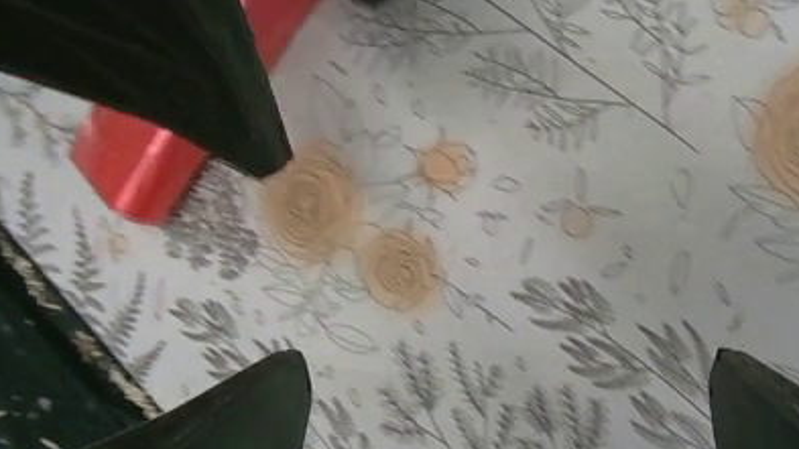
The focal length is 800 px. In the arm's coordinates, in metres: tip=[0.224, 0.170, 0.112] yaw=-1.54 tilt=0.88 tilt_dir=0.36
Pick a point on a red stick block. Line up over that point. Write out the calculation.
Red stick block: pixel (137, 165)
Spot straight below the gripper: (631, 315)
Offset right in the picture ≈ -0.171 m
Offset up in the picture ≈ 0.047 m
Picture right, in the arm's axes = (cos(yaw), sin(yaw)) = (cos(-1.54), sin(-1.54)) = (0.031, -1.000)
Picture up, in the arm's axes = (-sin(yaw), cos(yaw)) = (1.000, 0.031)
Move = offset right × picture right + offset up × picture up = -0.171 × (0.031, -1.000) + 0.047 × (1.000, 0.031) = (0.042, 0.172) m
Target = tip + move = (0.224, 0.170) + (0.042, 0.172) = (0.266, 0.342) m
Distance to move = √(0.042² + 0.172²) = 0.177 m
Lined up to begin with (within 0.02 m)? 0.177 ≥ 0.02, so no
